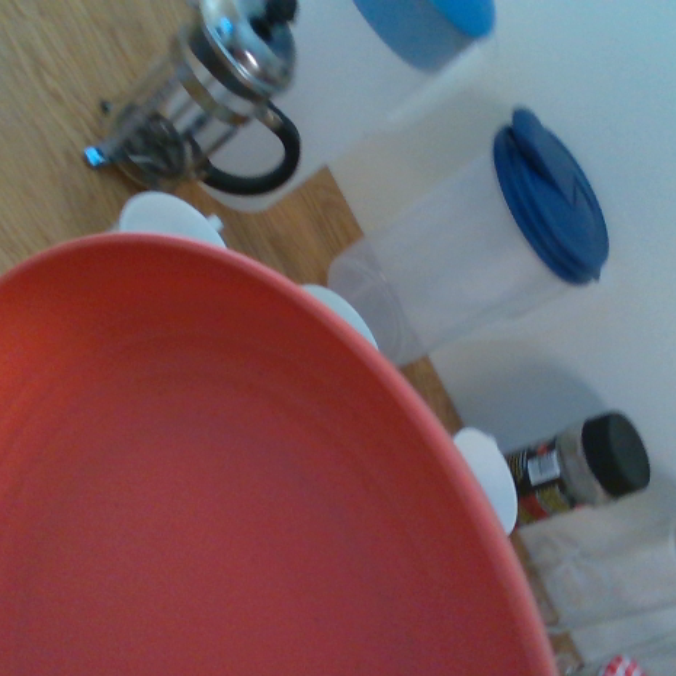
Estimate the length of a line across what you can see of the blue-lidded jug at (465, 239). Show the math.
Real size ≈ 11.6 cm
Edges: (429, 196), (526, 311)
Size in the image = √((526 - 429)² + (311 - 196)²) = 150 px
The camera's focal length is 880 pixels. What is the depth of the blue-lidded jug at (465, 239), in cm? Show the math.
Depth = focal length · real size / size in the image = 880 · 11.6 / 150 = 68.1 cm
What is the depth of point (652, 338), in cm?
71.5
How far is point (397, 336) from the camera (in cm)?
71.3
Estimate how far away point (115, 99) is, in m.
0.671
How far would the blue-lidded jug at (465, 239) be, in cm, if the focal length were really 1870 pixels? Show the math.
Depth = focal length · real size / size in the image = 1870 · 11.6 / 150 = 144.6 cm
